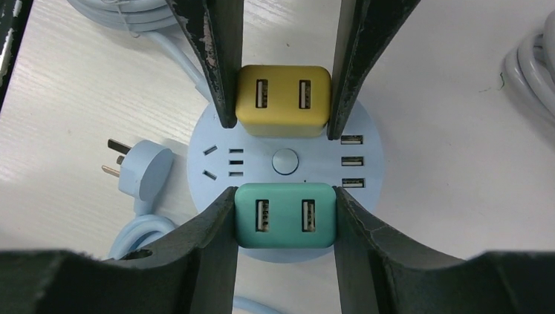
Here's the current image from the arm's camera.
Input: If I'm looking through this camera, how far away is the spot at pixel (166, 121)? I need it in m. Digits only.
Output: 0.219
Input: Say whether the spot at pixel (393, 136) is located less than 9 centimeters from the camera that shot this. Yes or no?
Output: No.
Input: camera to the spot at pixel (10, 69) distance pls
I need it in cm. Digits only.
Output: 22.7
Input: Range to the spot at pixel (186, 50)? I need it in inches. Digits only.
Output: 8.4
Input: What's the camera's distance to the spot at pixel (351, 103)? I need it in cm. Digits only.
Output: 12.2
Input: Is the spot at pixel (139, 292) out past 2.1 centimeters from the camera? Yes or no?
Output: Yes.
